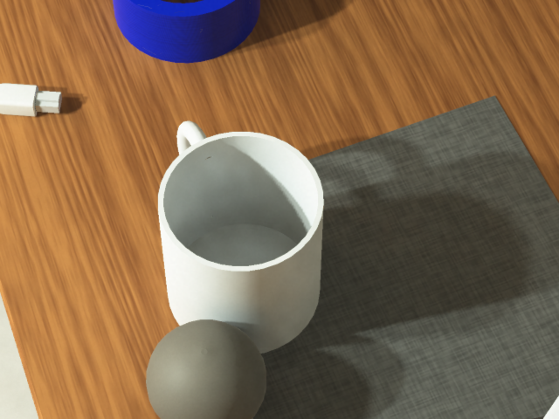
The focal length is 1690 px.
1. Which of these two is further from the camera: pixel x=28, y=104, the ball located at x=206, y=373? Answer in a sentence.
Of the pair pixel x=28, y=104 and the ball located at x=206, y=373, the one farther out is pixel x=28, y=104.
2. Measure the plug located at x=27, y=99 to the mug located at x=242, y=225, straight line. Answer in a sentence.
The Euclidean distance from the plug located at x=27, y=99 to the mug located at x=242, y=225 measures 0.162 metres.
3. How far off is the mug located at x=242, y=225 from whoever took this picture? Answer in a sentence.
The picture puts the mug located at x=242, y=225 at a depth of 1.020 metres.
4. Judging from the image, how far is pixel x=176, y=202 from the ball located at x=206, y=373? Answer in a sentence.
In the real scene, pixel x=176, y=202 and the ball located at x=206, y=373 are separated by 0.111 metres, point to point.
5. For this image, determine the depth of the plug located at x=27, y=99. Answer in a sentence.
The plug located at x=27, y=99 sits 1.059 metres from the camera.
